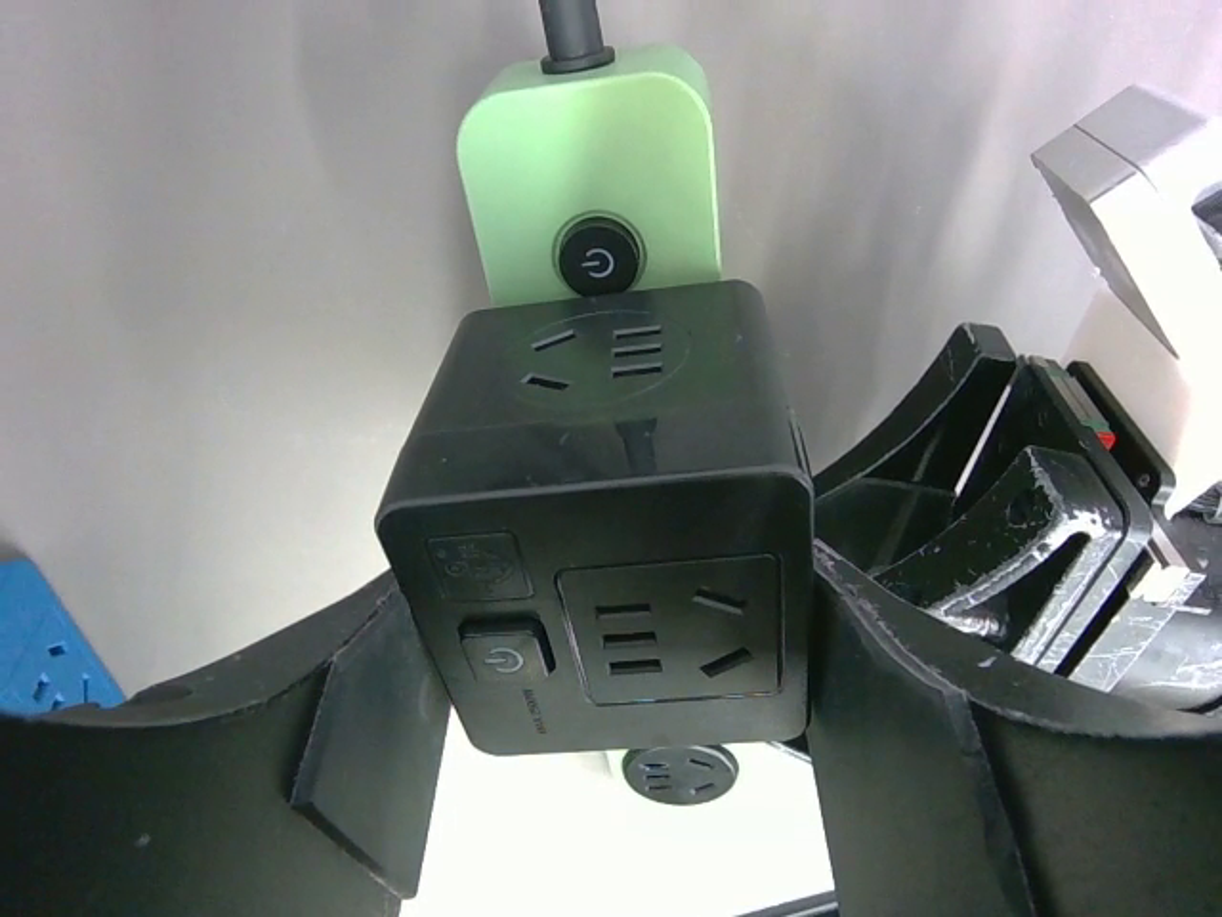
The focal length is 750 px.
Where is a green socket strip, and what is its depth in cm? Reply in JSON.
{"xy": [608, 142], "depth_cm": 12.6}
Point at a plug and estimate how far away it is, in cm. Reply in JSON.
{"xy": [596, 511], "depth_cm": 9.6}
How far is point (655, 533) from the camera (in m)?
0.098
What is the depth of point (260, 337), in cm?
18.5
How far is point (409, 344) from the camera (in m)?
0.199
